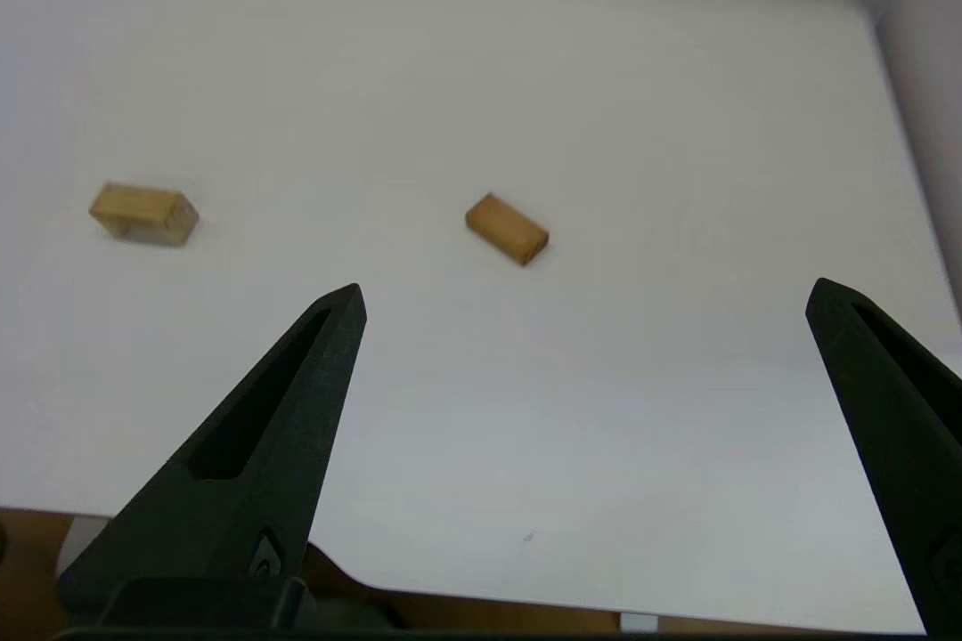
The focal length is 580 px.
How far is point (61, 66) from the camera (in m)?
0.530
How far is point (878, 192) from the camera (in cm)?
47.1
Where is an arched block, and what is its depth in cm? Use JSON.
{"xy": [143, 213], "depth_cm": 41.1}
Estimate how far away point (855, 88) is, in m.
0.534
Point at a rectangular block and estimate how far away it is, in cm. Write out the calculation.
Pixel: (508, 230)
Opposite edges: (474, 205), (539, 252)
Apparent size = √((539 - 474)² + (252 - 205)²) = 80 px
Physical size ≈ 6.2 cm
Distance from the camera = focal length · physical size / apparent size = 580 · 6.2 / 80 = 45.0 cm
